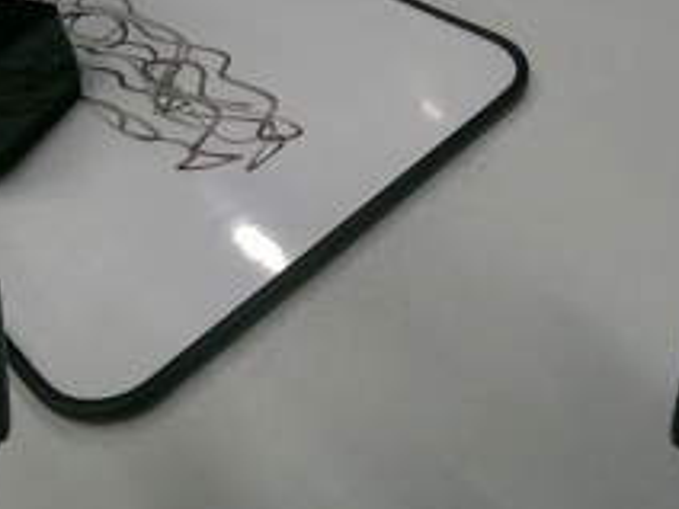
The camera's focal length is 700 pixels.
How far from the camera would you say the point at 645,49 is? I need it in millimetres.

208

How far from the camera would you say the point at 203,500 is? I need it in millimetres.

130

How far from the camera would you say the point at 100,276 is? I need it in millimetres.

160

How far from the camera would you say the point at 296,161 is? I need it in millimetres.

180

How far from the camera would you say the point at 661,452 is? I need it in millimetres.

135

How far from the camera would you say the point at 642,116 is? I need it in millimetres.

190

